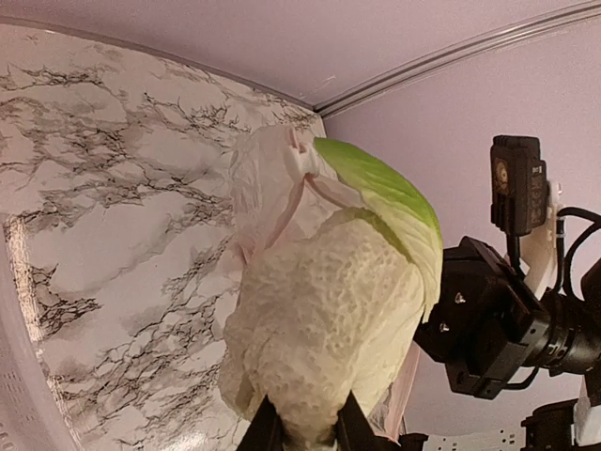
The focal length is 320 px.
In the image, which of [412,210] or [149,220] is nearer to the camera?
[412,210]

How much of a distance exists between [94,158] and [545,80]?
2.586ft

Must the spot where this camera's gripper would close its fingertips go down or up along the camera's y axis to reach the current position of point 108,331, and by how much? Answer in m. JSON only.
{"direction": "down", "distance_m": 0.042}

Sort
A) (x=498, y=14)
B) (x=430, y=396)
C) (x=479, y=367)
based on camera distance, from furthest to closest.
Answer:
(x=430, y=396) > (x=498, y=14) > (x=479, y=367)

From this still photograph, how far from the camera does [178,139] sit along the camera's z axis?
1.247 ft

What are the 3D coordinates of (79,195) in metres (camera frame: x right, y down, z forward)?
(-0.225, -0.036, 0.258)

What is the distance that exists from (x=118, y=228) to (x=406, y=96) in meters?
0.639

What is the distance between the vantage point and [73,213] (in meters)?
0.251

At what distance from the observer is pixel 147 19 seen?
32.2 cm

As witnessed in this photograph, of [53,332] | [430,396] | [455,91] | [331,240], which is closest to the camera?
[331,240]

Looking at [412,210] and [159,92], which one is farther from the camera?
[159,92]

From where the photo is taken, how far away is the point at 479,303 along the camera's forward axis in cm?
15.5

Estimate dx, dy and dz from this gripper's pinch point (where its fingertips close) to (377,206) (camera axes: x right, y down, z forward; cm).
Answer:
(2.2, -6.1, 0.6)

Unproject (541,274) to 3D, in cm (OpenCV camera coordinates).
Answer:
(13.4, 2.4, 14.6)

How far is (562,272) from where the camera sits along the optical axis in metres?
0.142

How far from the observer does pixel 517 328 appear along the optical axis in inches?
5.36

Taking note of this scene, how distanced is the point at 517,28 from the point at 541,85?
0.437 ft

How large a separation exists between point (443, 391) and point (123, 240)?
75.0 cm

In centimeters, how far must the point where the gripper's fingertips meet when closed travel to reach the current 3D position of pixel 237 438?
32.6

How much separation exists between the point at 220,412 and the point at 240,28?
1.734 feet

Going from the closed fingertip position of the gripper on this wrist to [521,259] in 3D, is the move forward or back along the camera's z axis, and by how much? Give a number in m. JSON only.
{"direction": "forward", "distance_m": 0.068}

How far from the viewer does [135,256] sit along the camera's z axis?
299 millimetres

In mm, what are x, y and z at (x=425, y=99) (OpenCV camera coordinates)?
(267, -296, 633)

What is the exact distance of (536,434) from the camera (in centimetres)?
30.6

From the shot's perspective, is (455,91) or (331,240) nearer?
(331,240)

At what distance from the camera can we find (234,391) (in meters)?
0.088

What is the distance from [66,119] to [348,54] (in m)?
0.501
